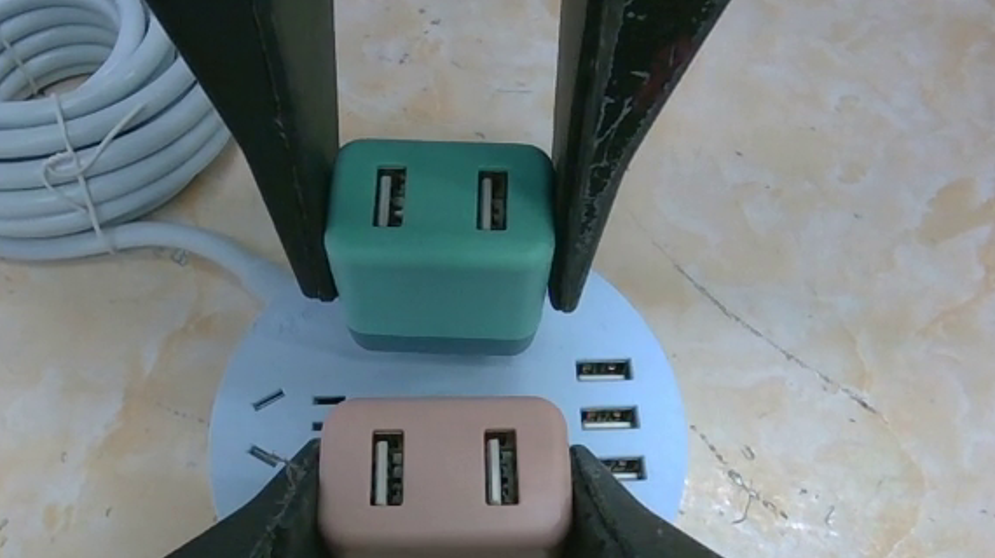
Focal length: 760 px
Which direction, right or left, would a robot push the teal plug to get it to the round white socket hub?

Right

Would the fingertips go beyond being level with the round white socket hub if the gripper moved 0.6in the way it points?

Nope

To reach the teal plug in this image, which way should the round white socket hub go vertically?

Up

